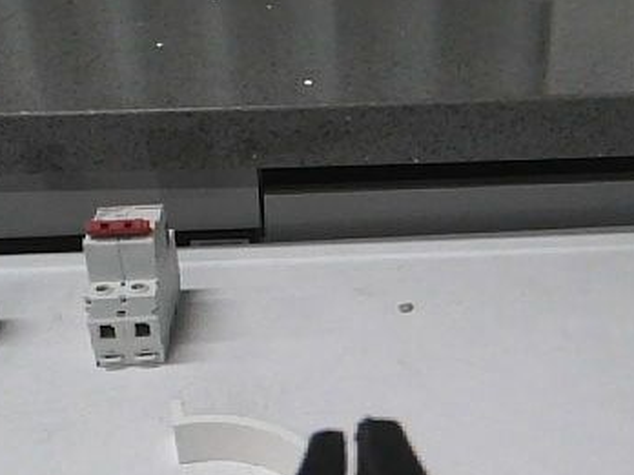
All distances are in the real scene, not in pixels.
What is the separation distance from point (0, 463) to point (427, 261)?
0.275 metres

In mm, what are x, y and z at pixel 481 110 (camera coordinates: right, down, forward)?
(100, -77, 542)

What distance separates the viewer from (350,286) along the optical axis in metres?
0.536

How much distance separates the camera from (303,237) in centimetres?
60.1

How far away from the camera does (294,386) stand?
0.448m

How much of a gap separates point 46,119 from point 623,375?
0.355 metres

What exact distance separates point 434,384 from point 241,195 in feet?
0.662

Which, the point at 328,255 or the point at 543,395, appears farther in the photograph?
the point at 328,255

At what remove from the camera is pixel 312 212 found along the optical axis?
59.3 cm

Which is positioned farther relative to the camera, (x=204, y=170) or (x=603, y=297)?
(x=204, y=170)

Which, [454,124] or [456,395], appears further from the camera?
[454,124]

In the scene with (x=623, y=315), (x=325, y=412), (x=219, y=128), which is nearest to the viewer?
(x=325, y=412)

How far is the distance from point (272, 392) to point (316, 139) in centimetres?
17.3

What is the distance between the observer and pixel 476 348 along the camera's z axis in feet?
1.546

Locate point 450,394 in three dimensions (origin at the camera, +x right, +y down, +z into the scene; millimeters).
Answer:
(66, 77, 436)

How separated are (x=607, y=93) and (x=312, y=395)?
0.866ft

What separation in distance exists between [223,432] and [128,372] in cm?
8.9

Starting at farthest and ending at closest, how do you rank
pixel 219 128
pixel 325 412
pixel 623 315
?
pixel 219 128, pixel 623 315, pixel 325 412

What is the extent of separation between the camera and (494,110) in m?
0.542

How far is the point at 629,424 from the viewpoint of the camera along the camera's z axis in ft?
1.345

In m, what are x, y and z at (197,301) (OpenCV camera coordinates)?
(-0.070, 0.037, 0.527)

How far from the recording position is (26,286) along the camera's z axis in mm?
550

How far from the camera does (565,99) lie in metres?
0.540
